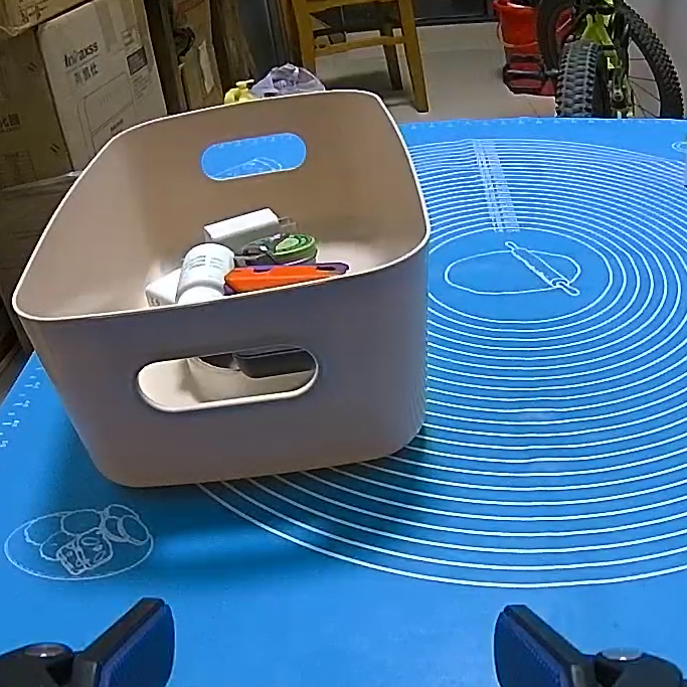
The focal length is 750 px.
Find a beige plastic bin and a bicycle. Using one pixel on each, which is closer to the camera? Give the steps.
Beige plastic bin: pixel (144, 204), depth ≈ 54.6 cm
Bicycle: pixel (608, 27), depth ≈ 109.8 cm
Comparison: 54.6 < 109.8
Closer: beige plastic bin
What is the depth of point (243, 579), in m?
0.345
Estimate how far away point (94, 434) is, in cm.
36.0
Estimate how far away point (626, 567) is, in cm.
31.9
